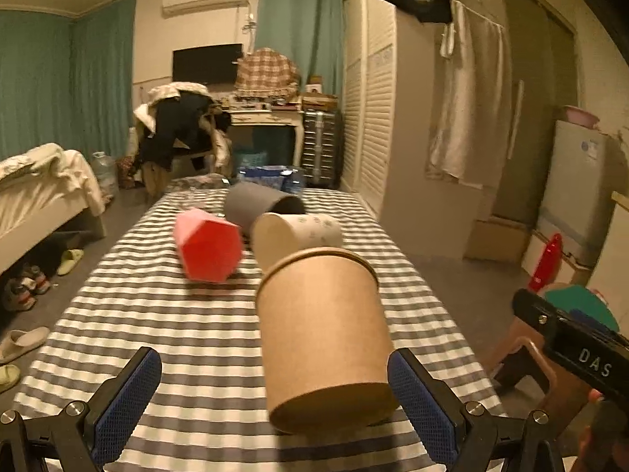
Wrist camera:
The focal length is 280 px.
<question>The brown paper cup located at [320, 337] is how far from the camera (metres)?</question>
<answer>approximately 0.127 m</answer>
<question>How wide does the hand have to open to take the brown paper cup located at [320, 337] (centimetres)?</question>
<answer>approximately 6.9 cm</answer>
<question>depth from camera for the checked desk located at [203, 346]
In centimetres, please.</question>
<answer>approximately 21.0 cm</answer>
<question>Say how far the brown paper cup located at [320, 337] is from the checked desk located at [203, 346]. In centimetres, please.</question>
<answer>approximately 11.7 cm</answer>
